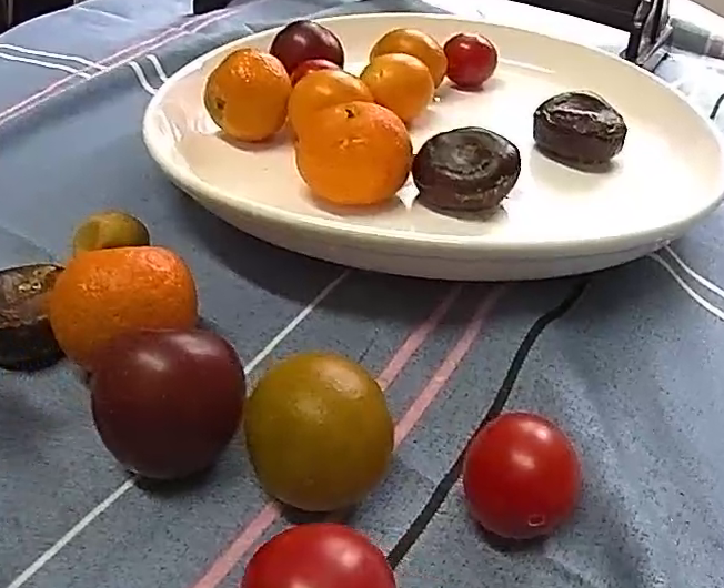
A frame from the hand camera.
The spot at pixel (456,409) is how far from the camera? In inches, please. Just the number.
7.7
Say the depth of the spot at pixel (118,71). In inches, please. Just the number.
14.7
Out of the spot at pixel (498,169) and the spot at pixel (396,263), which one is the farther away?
spot at pixel (498,169)
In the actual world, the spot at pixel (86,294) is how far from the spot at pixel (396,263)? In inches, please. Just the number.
3.7
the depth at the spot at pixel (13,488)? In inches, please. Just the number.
6.7
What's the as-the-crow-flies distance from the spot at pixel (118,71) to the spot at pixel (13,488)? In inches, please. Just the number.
11.0
